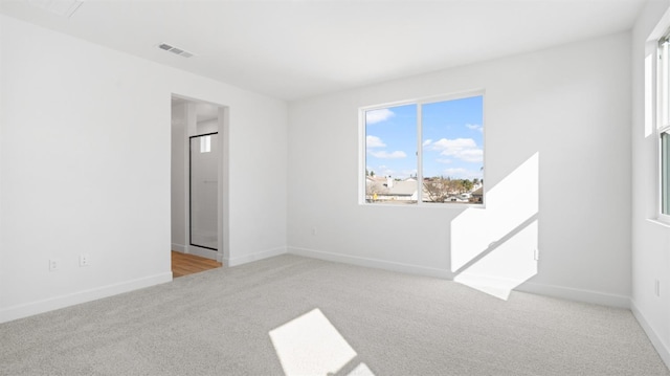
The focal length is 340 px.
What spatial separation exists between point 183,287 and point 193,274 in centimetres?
56

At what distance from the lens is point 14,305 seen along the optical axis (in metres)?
2.79

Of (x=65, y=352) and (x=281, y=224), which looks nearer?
(x=65, y=352)

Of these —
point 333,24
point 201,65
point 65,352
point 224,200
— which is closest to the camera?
point 65,352

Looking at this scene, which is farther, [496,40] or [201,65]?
[201,65]

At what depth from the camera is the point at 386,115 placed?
4.72 m

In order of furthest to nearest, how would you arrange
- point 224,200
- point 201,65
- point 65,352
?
point 224,200 → point 201,65 → point 65,352

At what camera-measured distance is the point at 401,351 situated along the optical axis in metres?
2.27

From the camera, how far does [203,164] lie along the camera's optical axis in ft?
18.2

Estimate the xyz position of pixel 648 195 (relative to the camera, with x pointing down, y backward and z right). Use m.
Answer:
(0.06, -2.58, 2.39)

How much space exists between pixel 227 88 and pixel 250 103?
439mm

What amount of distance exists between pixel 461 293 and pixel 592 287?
119cm

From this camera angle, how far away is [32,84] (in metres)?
2.92

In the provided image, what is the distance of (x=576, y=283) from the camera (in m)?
3.29

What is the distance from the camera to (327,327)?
8.76ft

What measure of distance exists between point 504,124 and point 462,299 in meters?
1.92

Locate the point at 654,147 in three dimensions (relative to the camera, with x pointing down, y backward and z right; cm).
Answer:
(-30, -250, 236)

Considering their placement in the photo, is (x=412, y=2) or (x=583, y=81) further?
(x=583, y=81)

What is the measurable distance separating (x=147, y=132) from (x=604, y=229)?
15.6 ft

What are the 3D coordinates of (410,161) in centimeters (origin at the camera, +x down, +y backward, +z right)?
(-35, -450, 101)

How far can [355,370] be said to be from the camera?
2.05 metres

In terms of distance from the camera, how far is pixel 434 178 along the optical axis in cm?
430

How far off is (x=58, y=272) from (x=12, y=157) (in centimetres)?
106
